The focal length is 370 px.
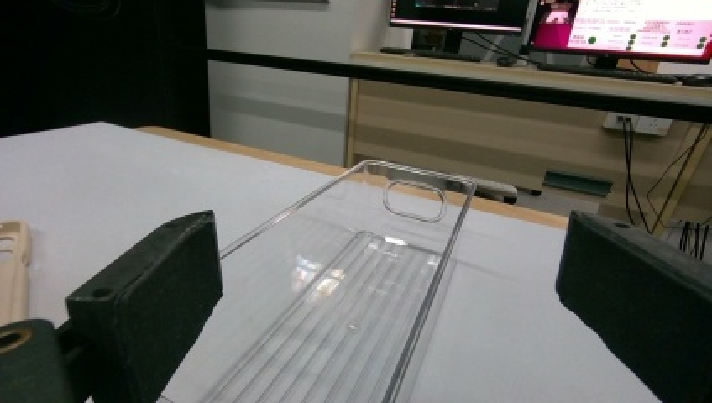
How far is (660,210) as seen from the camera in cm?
122.1

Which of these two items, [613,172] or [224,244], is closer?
[224,244]

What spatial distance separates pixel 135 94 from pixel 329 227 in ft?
4.89

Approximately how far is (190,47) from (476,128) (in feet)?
3.79

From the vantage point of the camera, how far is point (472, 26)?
1.60 m

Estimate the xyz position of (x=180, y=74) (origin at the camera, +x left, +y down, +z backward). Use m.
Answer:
(0.713, -0.514, -1.480)

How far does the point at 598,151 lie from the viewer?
1.24 m

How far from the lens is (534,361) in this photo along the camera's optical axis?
0.22 m

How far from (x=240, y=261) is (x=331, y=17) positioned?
143.3cm

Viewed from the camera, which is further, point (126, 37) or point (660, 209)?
point (126, 37)

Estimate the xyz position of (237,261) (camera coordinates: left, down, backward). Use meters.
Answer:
(0.065, 0.034, -0.203)

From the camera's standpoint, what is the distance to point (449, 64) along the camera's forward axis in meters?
1.31

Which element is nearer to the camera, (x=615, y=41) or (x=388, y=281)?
(x=388, y=281)

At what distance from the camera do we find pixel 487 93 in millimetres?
1029

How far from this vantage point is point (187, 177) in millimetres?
448

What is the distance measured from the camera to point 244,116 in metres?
1.77

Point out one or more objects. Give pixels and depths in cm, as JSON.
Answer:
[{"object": "tray", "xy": [336, 294], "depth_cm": 26.1}]

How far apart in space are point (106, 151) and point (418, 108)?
1.16m
